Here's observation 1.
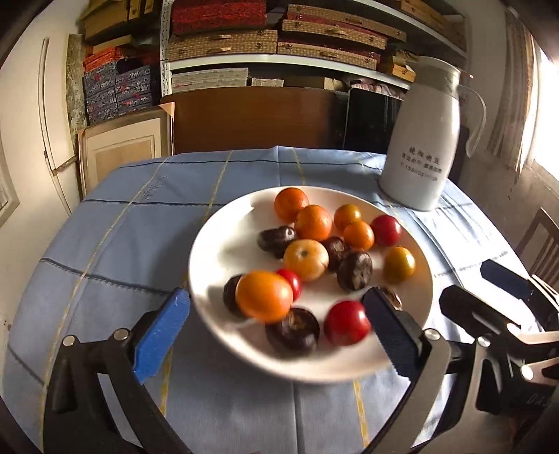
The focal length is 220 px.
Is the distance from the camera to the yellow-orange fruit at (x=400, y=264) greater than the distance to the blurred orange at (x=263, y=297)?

yes

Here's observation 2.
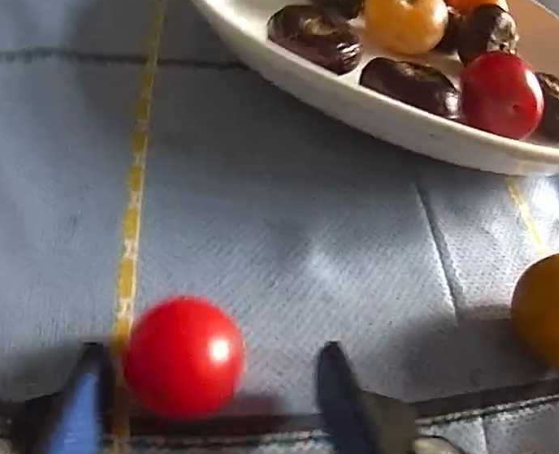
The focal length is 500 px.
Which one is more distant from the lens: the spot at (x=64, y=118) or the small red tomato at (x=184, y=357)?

the spot at (x=64, y=118)

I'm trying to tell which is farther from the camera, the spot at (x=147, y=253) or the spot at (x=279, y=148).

the spot at (x=279, y=148)

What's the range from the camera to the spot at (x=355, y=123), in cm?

17.9 cm

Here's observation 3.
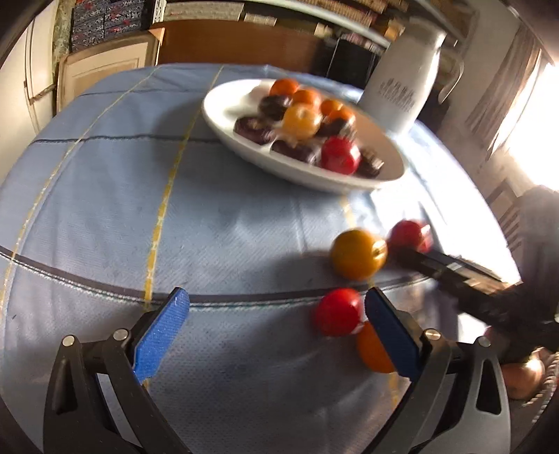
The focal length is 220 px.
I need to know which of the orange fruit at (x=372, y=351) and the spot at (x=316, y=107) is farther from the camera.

the spot at (x=316, y=107)

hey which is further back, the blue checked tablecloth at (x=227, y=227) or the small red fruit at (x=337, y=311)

the blue checked tablecloth

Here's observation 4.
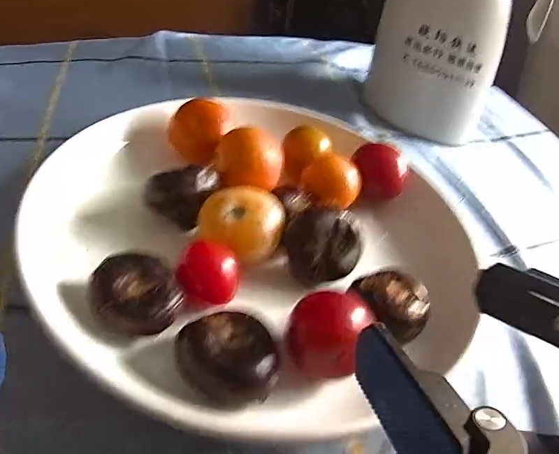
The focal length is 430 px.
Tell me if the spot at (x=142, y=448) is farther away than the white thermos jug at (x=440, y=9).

no

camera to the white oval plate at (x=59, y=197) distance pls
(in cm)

21.4 cm

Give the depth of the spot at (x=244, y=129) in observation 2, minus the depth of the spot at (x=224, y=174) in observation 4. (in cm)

-4.9 cm

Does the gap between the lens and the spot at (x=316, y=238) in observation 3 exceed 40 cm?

no

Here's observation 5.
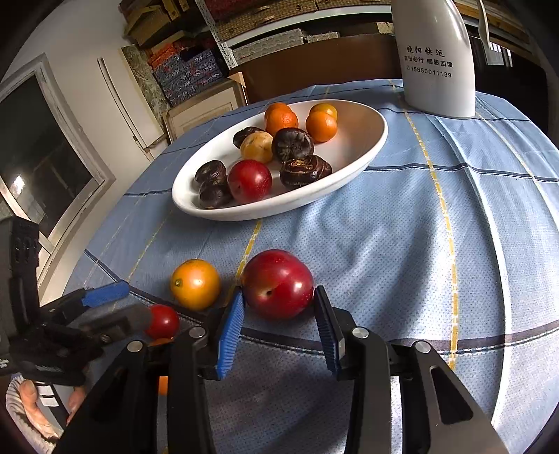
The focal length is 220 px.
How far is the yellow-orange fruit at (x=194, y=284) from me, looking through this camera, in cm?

13.0 cm

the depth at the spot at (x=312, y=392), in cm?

9.3 cm

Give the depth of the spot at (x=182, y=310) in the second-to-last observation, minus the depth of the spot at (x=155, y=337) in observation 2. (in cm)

8.3 cm

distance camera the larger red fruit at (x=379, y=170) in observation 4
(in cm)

27.7 cm

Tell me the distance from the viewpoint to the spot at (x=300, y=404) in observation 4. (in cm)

16.8 cm

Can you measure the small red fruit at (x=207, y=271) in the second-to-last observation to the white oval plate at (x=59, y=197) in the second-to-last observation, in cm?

9.9 cm

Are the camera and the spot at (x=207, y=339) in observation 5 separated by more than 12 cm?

no

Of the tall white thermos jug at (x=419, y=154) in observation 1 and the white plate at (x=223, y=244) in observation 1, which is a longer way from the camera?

the tall white thermos jug

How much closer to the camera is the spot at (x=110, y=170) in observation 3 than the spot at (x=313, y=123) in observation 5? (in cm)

6.7 cm

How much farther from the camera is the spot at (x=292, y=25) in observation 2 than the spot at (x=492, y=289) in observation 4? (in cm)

5.8 cm

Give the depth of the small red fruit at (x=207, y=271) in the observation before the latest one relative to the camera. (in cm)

18.9 cm

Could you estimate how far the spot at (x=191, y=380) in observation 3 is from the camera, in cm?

8.8 cm

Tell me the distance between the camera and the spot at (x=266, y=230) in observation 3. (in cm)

15.8 cm

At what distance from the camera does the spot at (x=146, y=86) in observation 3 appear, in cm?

27.7 cm

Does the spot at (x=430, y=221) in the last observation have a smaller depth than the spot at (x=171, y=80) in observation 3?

yes

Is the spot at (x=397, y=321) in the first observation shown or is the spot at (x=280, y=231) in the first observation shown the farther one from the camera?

the spot at (x=280, y=231) in the first observation shown

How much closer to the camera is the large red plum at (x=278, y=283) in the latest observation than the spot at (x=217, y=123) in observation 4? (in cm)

16.2 cm

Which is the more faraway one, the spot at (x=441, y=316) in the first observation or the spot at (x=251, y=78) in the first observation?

the spot at (x=251, y=78) in the first observation

